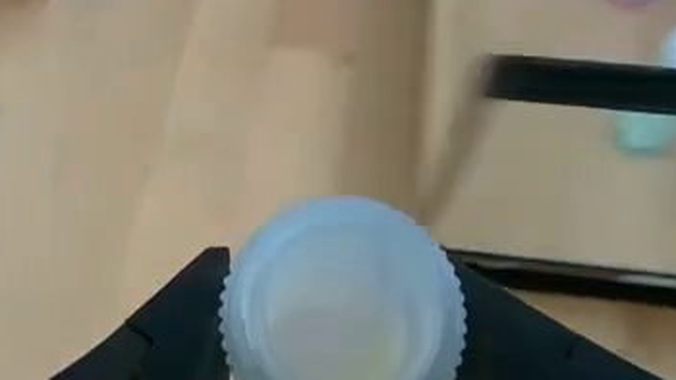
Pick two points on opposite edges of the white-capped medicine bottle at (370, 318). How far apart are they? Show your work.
True size ≈ 3.2 cm
Edges: (221, 332), (465, 310)
Apparent size = sqrt((465 - 221)^2 + (332 - 310)^2) = 245 px
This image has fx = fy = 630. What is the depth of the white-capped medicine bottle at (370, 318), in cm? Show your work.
Depth = focal length * true size / apparent size = 630 * 3.2 / 245 = 8.2 cm
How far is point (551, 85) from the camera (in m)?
0.13
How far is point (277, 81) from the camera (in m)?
0.35
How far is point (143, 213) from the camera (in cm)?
32.3
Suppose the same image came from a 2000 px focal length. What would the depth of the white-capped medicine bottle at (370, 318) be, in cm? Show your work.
Depth = focal length * true size / apparent size = 2000 * 3.2 / 245 = 26.1 cm
